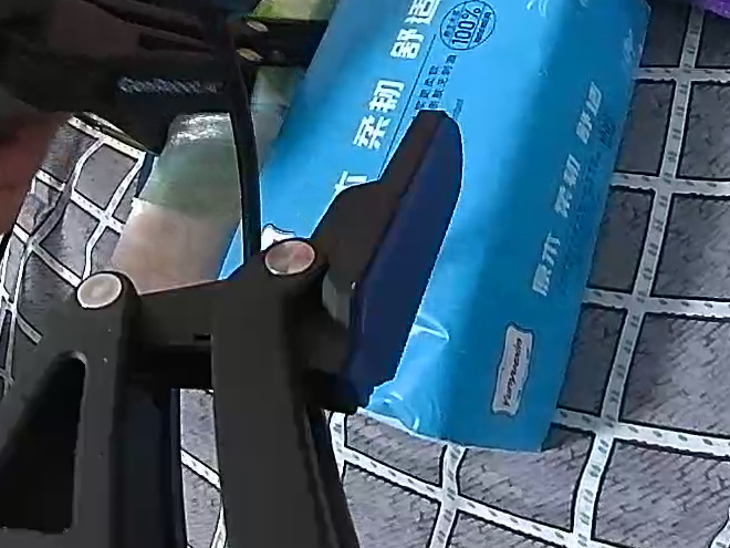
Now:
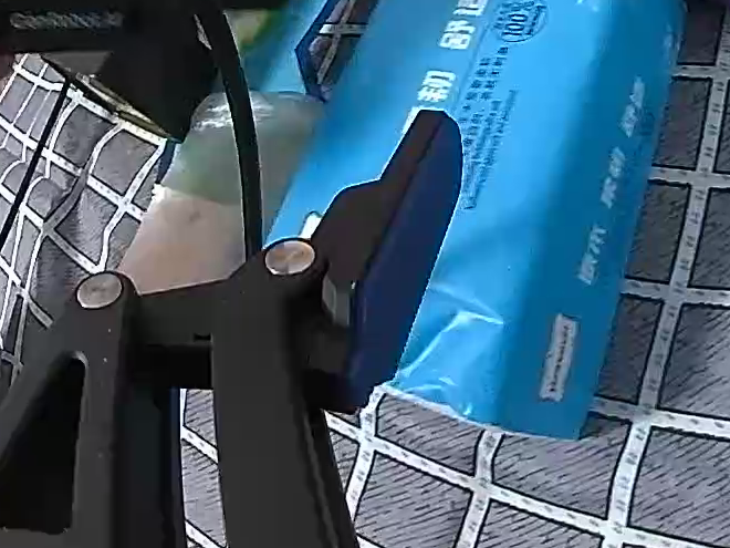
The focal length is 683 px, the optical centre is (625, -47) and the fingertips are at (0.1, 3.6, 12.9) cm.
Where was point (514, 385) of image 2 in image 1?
[464, 399]
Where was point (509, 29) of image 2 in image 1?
[457, 36]
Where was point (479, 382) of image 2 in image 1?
[426, 397]
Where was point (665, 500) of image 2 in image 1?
[628, 514]
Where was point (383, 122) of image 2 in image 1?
[334, 133]
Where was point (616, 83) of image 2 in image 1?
[568, 89]
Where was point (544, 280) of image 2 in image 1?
[495, 293]
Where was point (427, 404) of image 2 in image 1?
[379, 417]
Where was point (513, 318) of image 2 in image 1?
[460, 332]
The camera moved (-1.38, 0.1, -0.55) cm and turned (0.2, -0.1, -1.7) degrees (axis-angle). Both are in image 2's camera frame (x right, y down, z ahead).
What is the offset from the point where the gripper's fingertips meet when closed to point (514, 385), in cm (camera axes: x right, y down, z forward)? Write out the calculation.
In image 1: (464, 399)
Lens distortion: too large to triangulate
Depth by eye ~ 13.3 cm
Right of the camera ~ -2.5 cm
Down from the camera ~ 9.9 cm
From the fingertips = (right, down, depth) - fingertips = (-2.5, 9.9, 13.3) - (0.1, 3.6, 12.9) = (-2.6, 6.3, 0.4) cm
If I closed now, would that point be between the fingertips? no
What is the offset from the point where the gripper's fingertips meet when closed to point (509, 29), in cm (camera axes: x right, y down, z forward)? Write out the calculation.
In image 1: (457, 36)
Lens distortion: small
With the camera's turn undone = (457, 36) rotated by (-0.2, 0.1, 1.7) degrees = (456, 33)
Parallax in x = 456 - 509 = -53 px
Pixels from centre = 456 - 625 = -169 px
Depth = (focal length * move right - pixels from centre * move ahead) / parallax = (683 * (-1.38) - (-169) * (-0.55)) / (-53) = (-942.54 - 92.95) / (-53) = -1035.49 / (-53) = 19.5 cm
Right of the camera = (x - centre x) * depth / focal length = (509 - 625) * 19.5 / 683 = -3.3 cm
Down from the camera = (y - centre y) * depth / focal length = (29 - (-47)) * 19.5 / 683 = 2.2 cm
From the fingertips = (right, down, depth) - fingertips = (-3.3, 2.2, 19.5) - (0.1, 3.6, 12.9) = (-3.4, -1.4, 6.6) cm
If I closed now, would that point be between the fingertips? no
